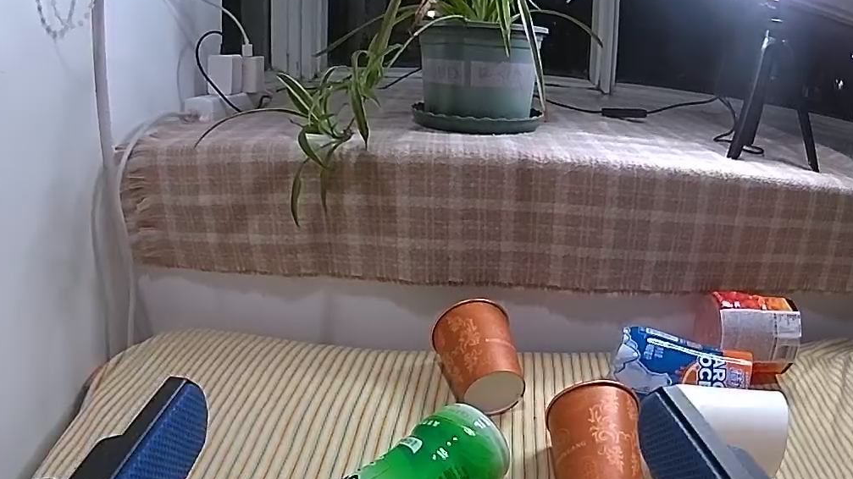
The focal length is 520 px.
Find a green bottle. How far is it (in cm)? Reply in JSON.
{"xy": [455, 454], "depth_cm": 29.7}
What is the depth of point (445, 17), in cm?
47.0
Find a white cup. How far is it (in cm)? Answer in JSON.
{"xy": [746, 420], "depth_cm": 29.5}
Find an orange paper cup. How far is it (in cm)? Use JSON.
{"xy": [473, 344], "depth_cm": 41.6}
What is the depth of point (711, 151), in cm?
51.6
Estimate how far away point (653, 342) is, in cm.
39.8
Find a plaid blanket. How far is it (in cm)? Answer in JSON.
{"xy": [586, 202], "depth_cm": 45.8}
